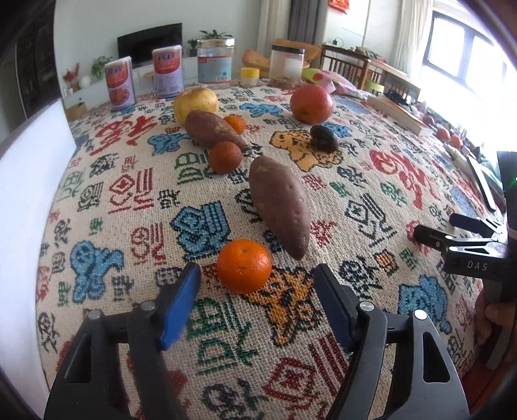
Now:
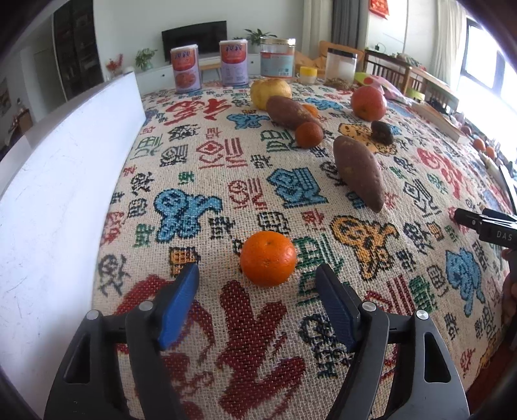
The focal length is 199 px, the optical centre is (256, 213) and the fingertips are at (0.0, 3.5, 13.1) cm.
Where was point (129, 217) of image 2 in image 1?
[53, 273]
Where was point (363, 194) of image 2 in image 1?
[279, 237]
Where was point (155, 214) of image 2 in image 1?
[71, 270]
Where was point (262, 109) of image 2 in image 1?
[184, 125]
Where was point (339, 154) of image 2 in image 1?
[253, 184]
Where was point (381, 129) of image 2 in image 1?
[322, 135]
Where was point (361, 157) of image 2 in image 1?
[276, 189]
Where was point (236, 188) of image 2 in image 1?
[138, 238]
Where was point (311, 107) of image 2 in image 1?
[238, 118]
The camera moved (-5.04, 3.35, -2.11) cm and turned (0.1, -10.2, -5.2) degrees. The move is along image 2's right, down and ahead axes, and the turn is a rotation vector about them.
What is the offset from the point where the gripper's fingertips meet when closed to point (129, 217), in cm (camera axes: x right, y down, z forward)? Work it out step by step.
Same point in image 1: (53, 273)
Lens distortion: too large to triangulate
Depth by eye ≈ 14.8 cm
Right of the camera ≈ -11.0 cm
Down from the camera ≈ 0.4 cm
From the fingertips = (right, down, depth) - fingertips = (-11.0, 0.4, 14.8) - (0.0, 3.5, 13.1) = (-11.0, -3.1, 1.7) cm
Would the fingertips close on that exact spot? no
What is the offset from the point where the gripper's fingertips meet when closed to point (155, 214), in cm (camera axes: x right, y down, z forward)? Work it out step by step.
Same point in image 1: (71, 270)
Lens distortion: too large to triangulate
Depth by eye ≈ 15.0 cm
Right of the camera ≈ -8.4 cm
Down from the camera ≈ 0.1 cm
From the fingertips = (right, down, depth) - fingertips = (-8.4, 0.1, 15.0) - (0.0, 3.5, 13.1) = (-8.4, -3.4, 1.9) cm
Would the fingertips close on that exact spot? no
